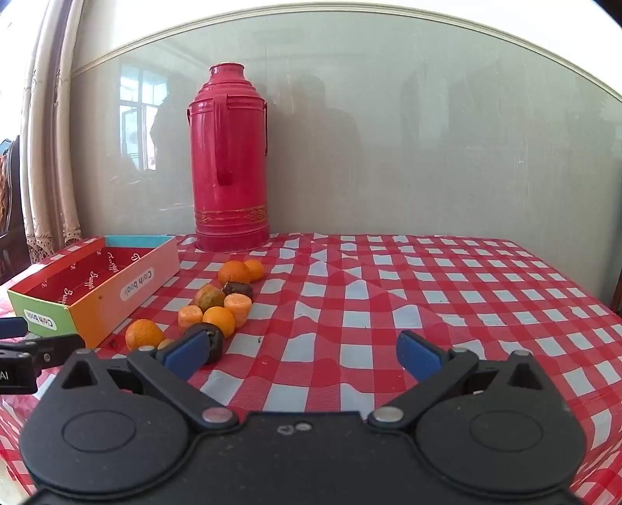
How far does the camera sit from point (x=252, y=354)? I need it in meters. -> 0.256 m
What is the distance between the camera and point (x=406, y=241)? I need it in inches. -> 22.2 in
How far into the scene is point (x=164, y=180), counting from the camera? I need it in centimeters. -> 64.8 cm
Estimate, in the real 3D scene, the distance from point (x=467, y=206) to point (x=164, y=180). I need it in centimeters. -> 74.1 cm
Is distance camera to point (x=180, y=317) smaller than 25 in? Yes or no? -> Yes
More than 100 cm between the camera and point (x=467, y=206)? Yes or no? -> No
